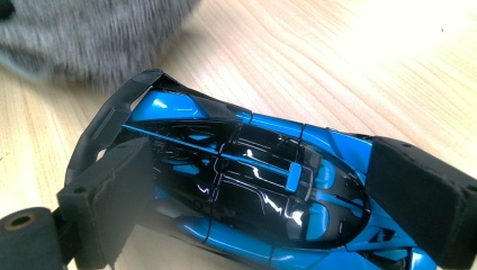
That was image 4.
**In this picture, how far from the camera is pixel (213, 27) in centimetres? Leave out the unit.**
18.9

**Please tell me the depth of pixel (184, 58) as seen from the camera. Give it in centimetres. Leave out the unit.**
17.3

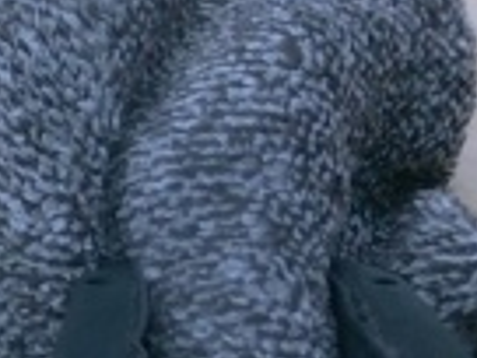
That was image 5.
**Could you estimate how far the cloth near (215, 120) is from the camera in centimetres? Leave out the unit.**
9.8

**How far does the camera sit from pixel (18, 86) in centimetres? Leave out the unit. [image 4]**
16.7

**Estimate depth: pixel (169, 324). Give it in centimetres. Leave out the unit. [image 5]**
8.8

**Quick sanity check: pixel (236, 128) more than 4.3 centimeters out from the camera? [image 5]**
yes

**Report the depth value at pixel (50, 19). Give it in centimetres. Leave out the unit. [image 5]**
11.1

